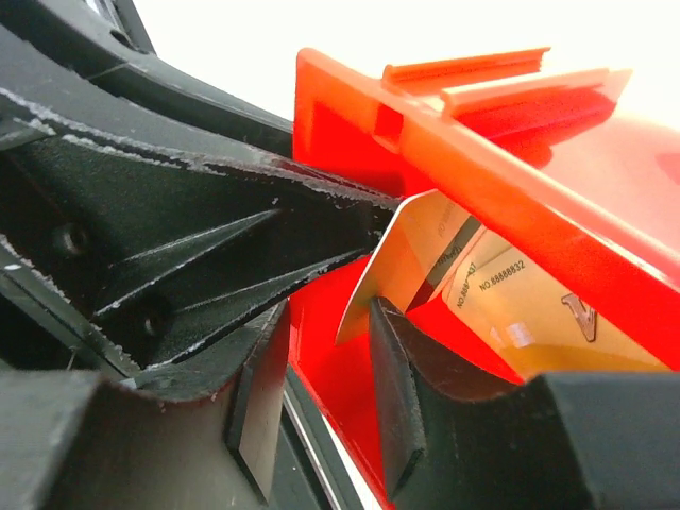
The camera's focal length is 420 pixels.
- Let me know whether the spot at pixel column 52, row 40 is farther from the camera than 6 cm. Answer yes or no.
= Yes
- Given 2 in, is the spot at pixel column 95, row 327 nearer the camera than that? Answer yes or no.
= No
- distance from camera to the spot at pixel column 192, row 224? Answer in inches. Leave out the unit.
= 3.8
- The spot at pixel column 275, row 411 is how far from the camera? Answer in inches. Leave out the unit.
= 4.7
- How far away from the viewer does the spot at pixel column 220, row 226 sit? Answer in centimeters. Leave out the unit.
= 9.9
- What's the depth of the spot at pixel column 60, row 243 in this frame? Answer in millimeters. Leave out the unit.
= 87
